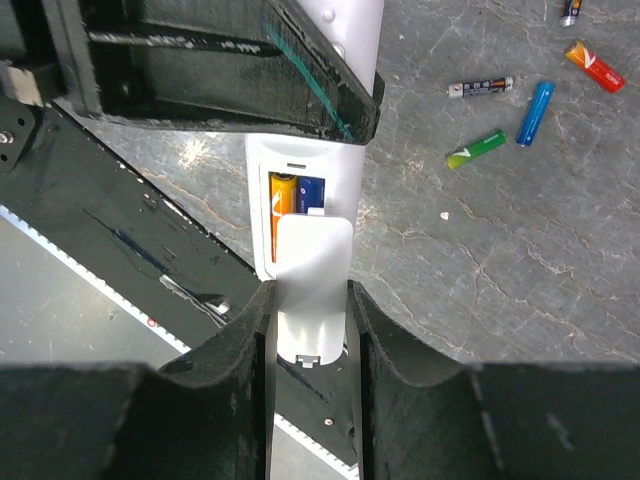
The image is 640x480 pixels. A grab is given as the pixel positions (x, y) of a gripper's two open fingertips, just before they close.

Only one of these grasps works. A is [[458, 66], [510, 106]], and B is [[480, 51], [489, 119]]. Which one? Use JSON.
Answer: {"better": "B", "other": "slips"}

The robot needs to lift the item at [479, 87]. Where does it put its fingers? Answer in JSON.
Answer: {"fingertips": [[476, 112], [477, 64]]}

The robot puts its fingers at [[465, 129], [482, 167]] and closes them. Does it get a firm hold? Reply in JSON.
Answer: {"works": true}

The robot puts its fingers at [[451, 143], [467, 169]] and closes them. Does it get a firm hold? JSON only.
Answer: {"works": true}

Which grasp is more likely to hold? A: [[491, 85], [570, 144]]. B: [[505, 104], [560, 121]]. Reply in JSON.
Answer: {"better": "B", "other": "blocked"}

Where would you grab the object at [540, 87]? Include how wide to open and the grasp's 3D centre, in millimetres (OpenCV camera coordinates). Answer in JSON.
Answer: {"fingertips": [[520, 166], [544, 59]], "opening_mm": 73, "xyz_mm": [152, -89, 276]}

